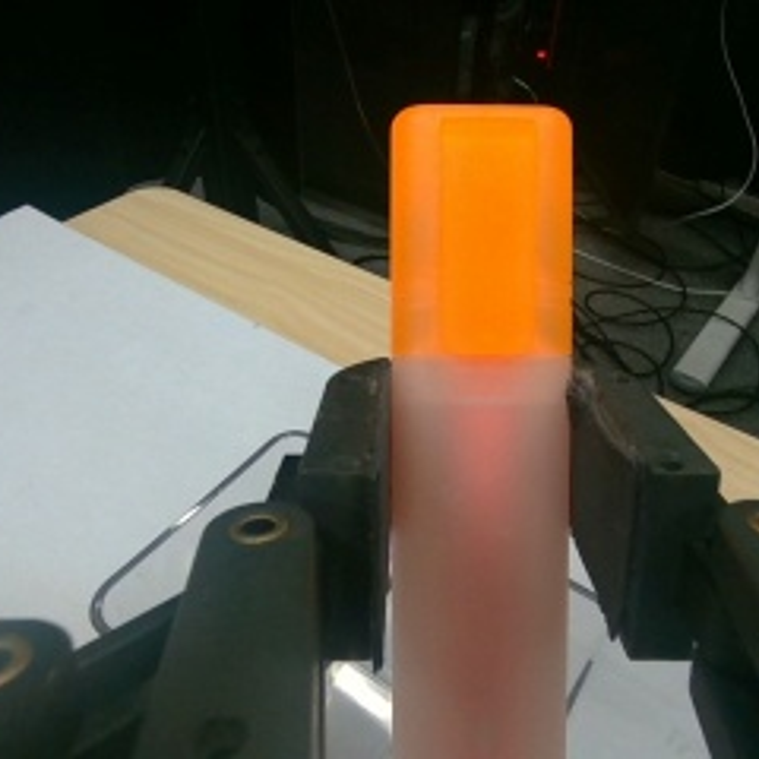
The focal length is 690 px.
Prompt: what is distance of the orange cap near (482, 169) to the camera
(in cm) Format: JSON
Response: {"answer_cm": 8.2}

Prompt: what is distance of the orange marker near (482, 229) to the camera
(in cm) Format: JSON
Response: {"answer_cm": 8.3}

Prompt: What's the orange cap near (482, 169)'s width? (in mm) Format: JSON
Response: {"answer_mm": 22}

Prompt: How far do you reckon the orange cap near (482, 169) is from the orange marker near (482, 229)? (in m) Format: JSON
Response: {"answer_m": 0.007}

